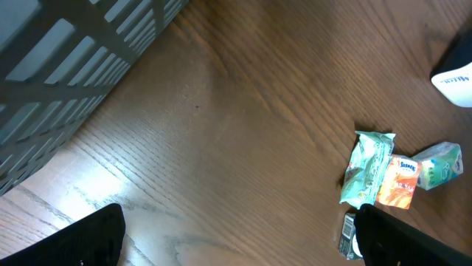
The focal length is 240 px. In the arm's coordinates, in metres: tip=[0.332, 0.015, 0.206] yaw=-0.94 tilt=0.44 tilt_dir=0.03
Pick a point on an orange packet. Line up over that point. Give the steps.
Orange packet: pixel (403, 169)
Going straight down, the gripper lands at: (193, 143)
Error right in the image: about 0.301 m
Error up in the image: about -0.041 m
Image right, in the arm's axes = (cos(yaw), sin(yaw)) = (cos(-0.94), sin(-0.94)) = (0.590, -0.808)
Image up, in the arm's axes = (-sin(yaw), cos(yaw)) = (0.808, 0.590)
Move = error right * image right + error up * image up = 0.301 * (0.590, -0.808) + (-0.041) * (0.808, 0.590) = (0.144, -0.267) m
Goal = tip + move = (0.332, 0.015) + (0.144, -0.267) = (0.476, -0.252) m
Distance to move = sqrt(0.144^2 + (-0.267)^2) = 0.303 m
Already lined up (within 0.02 m)? 0.303 >= 0.02, so no
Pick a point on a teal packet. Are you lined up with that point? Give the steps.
Teal packet: pixel (369, 161)
Going straight down, the gripper lands at: (193, 143)
Error right in the image: about 0.239 m
Error up in the image: about -0.026 m
Image right, in the arm's axes = (cos(yaw), sin(yaw)) = (cos(-0.94), sin(-0.94)) = (0.590, -0.808)
Image up, in the arm's axes = (-sin(yaw), cos(yaw)) = (0.808, 0.590)
Move = error right * image right + error up * image up = 0.239 * (0.590, -0.808) + (-0.026) * (0.808, 0.590) = (0.120, -0.208) m
Goal = tip + move = (0.332, 0.015) + (0.120, -0.208) = (0.452, -0.193) m
Distance to move = sqrt(0.120^2 + (-0.208)^2) = 0.240 m
Lined up (within 0.02 m)? 0.240 >= 0.02, so no
